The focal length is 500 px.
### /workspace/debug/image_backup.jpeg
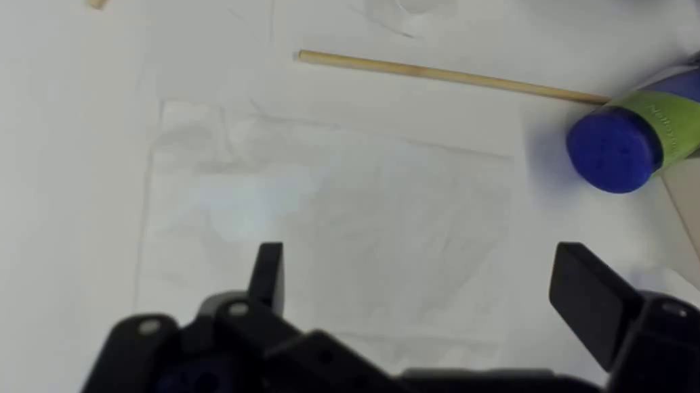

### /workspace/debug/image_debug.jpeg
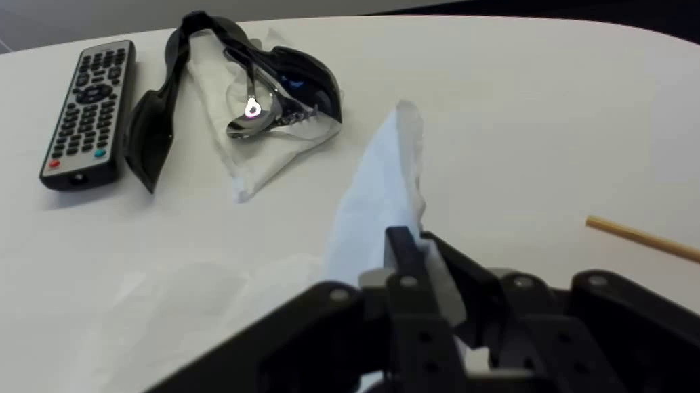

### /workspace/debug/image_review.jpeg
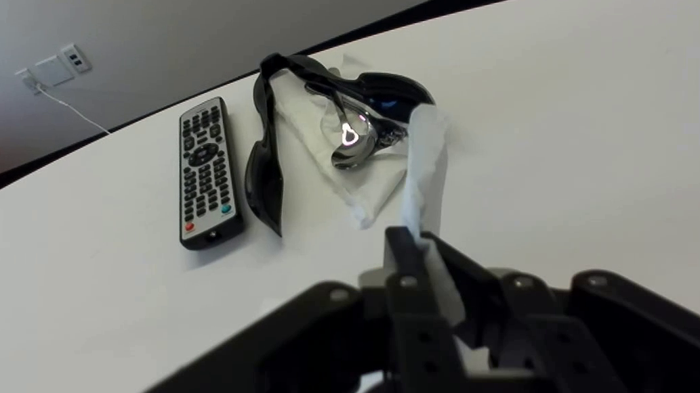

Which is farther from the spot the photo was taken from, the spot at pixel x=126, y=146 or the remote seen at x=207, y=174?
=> the spot at pixel x=126, y=146
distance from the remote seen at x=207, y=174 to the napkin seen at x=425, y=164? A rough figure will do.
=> roughly 28 cm
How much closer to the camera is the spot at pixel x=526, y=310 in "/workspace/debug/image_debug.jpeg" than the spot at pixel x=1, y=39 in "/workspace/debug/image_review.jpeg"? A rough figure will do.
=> 178 cm
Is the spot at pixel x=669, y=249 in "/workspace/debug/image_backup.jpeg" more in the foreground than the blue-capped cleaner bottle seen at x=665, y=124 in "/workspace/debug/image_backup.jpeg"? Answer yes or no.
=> no
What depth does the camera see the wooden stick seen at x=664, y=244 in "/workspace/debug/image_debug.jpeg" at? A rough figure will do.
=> roughly 26 cm
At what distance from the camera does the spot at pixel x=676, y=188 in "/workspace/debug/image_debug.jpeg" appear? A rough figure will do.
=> roughly 29 cm
